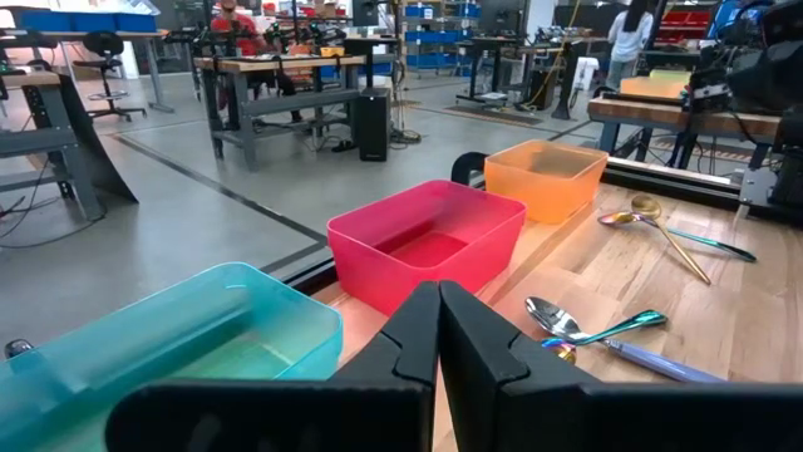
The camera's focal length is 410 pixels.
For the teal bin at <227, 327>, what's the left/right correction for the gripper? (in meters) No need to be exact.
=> 0.15m to the left.
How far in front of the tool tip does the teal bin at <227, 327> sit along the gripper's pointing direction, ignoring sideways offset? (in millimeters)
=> Approx. 169mm.
